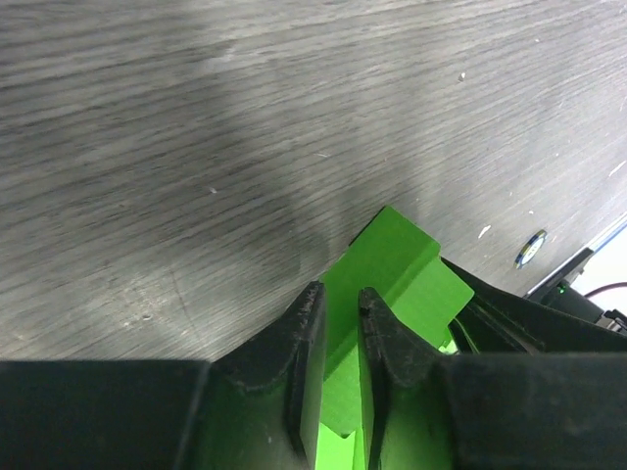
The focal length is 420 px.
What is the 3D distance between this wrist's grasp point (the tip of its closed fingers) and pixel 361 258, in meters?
0.018

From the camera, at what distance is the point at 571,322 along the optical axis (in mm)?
152

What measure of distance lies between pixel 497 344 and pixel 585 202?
0.295 m

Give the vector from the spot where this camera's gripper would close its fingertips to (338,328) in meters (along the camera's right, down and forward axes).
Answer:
(0.000, 0.014, 0.001)

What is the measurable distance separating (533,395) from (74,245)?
0.096 m

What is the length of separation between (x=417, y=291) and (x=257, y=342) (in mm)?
79

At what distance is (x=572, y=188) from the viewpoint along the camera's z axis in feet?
1.053

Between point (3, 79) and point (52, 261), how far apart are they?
40mm

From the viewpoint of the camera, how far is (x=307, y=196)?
133 mm

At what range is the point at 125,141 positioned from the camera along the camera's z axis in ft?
0.292

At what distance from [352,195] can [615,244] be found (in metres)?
0.760

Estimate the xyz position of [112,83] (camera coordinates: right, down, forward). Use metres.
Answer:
(-0.037, -0.028, 0.081)

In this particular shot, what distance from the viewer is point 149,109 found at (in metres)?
0.088

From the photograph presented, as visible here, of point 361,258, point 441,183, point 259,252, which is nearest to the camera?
point 259,252

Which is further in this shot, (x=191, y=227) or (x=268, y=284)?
(x=268, y=284)

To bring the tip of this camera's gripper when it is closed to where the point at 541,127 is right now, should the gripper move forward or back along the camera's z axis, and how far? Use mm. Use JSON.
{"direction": "forward", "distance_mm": 64}

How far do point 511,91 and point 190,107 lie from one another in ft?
0.455

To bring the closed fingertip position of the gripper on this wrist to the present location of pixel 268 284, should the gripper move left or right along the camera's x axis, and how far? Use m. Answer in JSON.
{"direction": "left", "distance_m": 0.025}

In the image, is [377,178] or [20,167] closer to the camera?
[20,167]

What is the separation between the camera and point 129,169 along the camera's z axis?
0.093 metres

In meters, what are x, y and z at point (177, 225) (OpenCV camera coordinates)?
(-0.034, -0.002, 0.110)

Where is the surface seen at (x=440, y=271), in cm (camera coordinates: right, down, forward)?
(4.7, 1.4, 15.2)

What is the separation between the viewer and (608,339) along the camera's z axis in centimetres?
14.0

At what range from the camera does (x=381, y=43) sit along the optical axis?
0.373 ft

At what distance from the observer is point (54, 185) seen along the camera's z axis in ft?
0.282

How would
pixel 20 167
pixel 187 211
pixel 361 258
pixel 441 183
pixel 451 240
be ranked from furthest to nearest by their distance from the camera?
pixel 451 240 → pixel 441 183 → pixel 361 258 → pixel 187 211 → pixel 20 167

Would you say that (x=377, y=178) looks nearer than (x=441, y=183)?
Yes
